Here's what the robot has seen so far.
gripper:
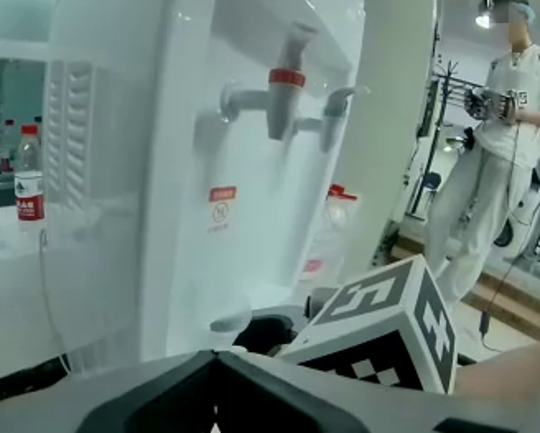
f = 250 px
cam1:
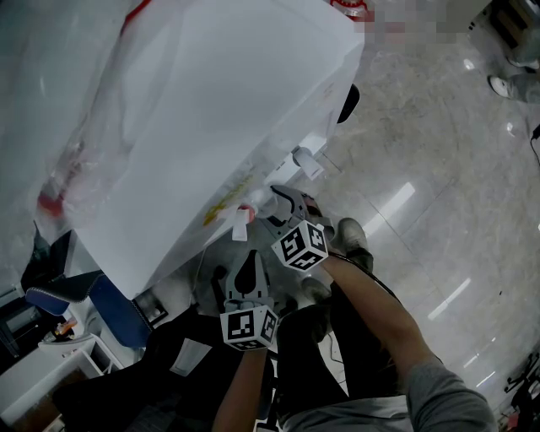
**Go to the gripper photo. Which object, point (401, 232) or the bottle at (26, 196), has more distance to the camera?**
Point (401, 232)

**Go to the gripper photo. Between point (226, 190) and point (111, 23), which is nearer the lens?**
Point (111, 23)

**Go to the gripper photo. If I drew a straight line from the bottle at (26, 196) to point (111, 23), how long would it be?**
17.0 in

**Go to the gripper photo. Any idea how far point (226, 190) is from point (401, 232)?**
87.8 in

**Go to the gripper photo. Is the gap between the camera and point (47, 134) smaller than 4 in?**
Nope

